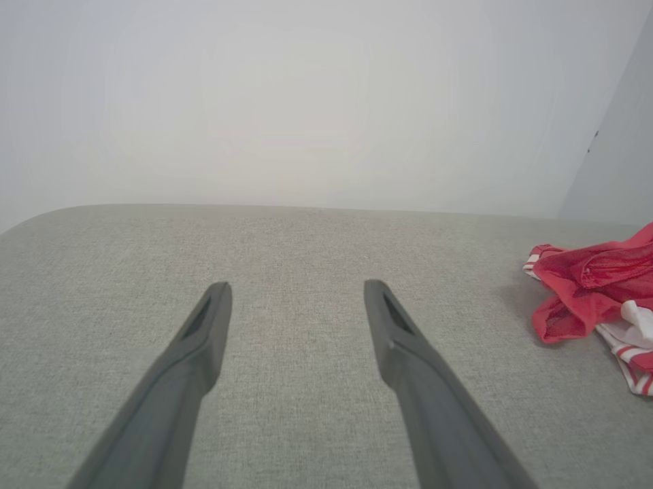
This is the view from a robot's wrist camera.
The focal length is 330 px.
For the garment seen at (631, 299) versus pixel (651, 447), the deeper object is the garment seen at (631, 299).
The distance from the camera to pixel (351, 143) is 0.652 m.
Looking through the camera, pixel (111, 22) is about 0.502 m away.
